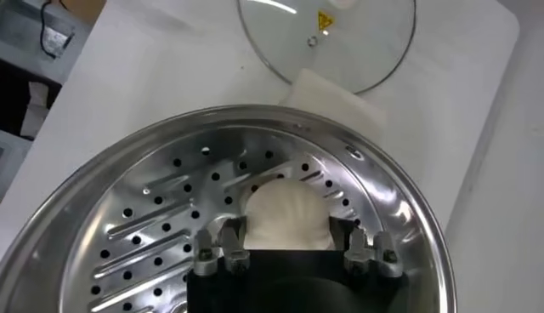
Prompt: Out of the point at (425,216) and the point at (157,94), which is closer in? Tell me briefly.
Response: Should be the point at (425,216).

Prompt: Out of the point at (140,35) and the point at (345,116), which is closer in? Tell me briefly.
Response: Should be the point at (345,116).

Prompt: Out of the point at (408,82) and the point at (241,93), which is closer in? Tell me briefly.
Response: Should be the point at (241,93).

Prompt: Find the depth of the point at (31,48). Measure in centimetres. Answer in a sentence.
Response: The depth is 77.6 cm.

